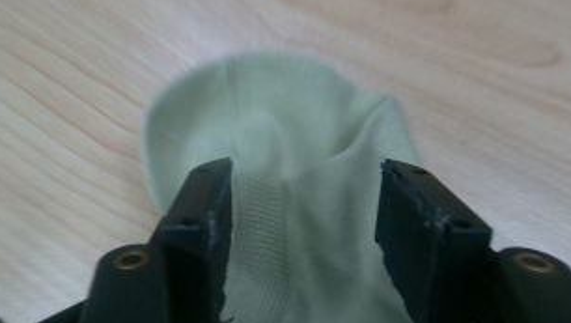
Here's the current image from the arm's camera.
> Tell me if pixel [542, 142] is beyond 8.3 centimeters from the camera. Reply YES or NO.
YES
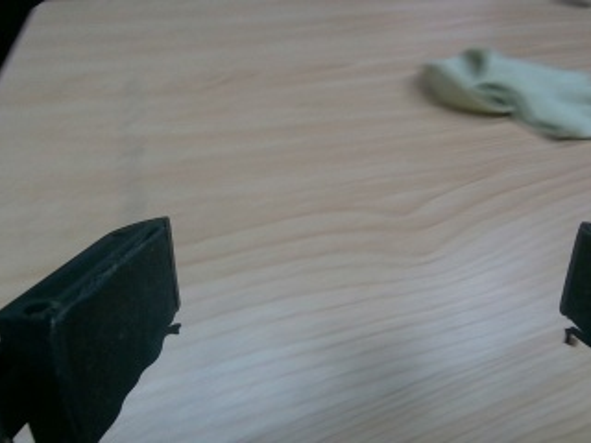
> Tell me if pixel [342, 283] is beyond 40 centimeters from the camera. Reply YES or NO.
NO
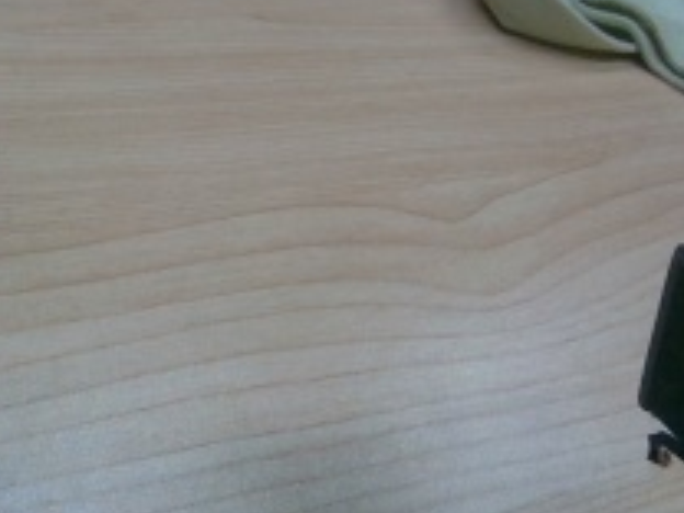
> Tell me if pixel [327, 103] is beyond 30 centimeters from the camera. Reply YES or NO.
NO
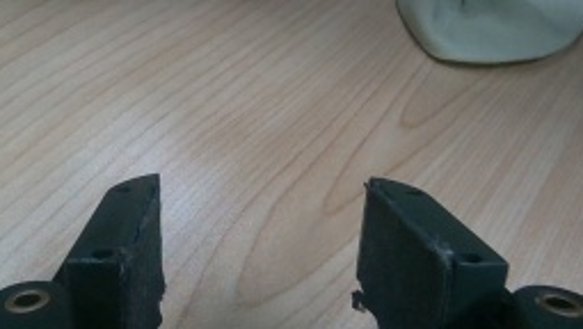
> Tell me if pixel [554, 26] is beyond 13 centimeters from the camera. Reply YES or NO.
YES
